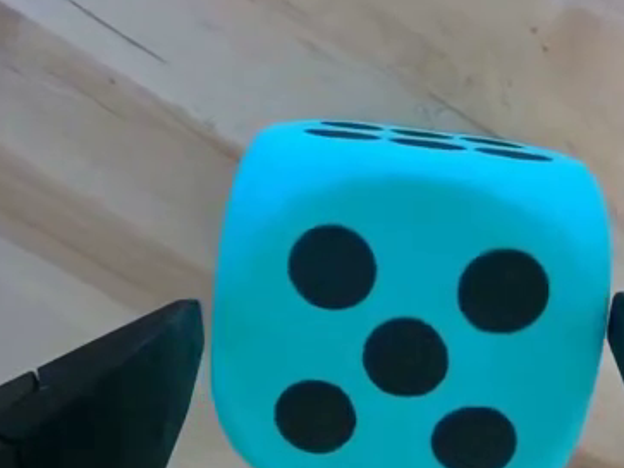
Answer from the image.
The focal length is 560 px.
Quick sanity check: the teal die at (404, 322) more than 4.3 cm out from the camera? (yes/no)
Yes
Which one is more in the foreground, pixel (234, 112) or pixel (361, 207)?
Pixel (361, 207)
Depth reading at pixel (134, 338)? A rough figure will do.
9 cm
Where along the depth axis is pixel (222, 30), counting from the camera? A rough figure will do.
18 cm
